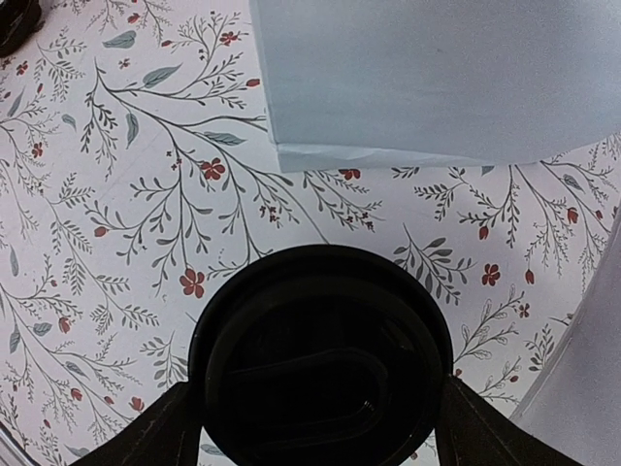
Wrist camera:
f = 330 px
Prompt: how far sideways is the black lid @ <322, 353> from the tool tip
(in millimeters) No need to be exact. Say it as you would aloud.
Response: two millimetres to the right

Prompt: For the gripper to line up with the black lid @ <322, 353>, what vertical move in the gripper frame is needed? (in millimeters) No need to be exact. Say it as you would aloud.
Response: eleven millimetres up

Prompt: Distance of the black lid @ <322, 353> from the lens? (in millimeters) No need to be exact. Say it as you would aloud.
Response: ninety-eight millimetres

